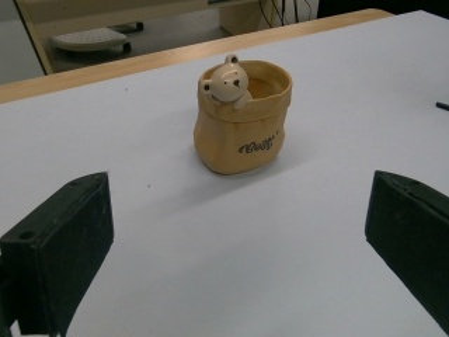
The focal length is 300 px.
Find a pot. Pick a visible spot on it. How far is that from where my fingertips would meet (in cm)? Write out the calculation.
Where the fingertips would meet: pixel (235, 185), depth ≈ 11.2 cm
Pot: pixel (243, 127), depth ≈ 24.2 cm
Forward = object depth − fingertip depth = 24.2 − 11.2 = 13.0 cm
Right of the fingertips ≈ 1.9 cm
Down from the fingertips ≈ -3.9 cm
Total distance = √(forward² + right² + down²) = √(13.0² + 1.9² + (-3.9)²) = 13.7 cm
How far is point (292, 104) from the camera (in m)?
0.36
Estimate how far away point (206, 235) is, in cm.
23.5
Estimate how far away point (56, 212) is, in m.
0.07
